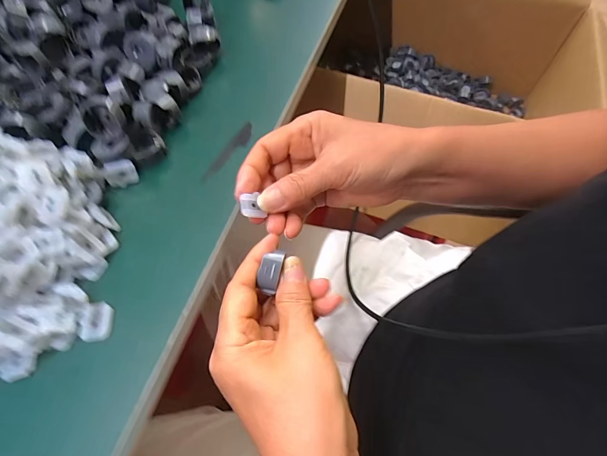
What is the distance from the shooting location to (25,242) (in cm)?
20.2

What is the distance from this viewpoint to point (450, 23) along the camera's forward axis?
73.6 cm

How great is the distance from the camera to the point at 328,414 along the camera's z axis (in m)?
0.166

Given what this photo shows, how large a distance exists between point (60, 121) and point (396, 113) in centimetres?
38.4

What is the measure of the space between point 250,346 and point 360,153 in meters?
0.135

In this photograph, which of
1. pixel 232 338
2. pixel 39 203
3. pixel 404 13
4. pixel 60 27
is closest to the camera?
pixel 232 338

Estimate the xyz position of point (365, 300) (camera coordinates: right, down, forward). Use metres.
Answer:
(0.072, 0.084, 0.398)

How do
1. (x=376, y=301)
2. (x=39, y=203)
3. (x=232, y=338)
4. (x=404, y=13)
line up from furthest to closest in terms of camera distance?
(x=404, y=13) → (x=376, y=301) → (x=39, y=203) → (x=232, y=338)

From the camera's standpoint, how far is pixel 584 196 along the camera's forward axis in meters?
0.201

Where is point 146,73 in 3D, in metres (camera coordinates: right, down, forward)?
(-0.138, -0.136, 0.303)

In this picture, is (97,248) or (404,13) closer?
(97,248)

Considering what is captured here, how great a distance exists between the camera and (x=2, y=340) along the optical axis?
187 mm

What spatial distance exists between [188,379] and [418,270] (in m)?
0.576

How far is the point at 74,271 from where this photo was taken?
224 millimetres

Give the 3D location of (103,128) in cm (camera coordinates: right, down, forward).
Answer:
(-15.2, -7.5, 26.1)

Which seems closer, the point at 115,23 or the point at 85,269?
the point at 85,269

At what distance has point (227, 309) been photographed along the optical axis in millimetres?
196

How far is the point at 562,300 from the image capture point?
19.9cm

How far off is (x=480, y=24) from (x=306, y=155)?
0.729m

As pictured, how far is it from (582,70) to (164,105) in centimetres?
80.3

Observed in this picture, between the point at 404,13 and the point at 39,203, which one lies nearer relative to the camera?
the point at 39,203

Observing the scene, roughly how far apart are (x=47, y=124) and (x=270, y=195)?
19.1 cm

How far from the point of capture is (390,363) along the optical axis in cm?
29.3
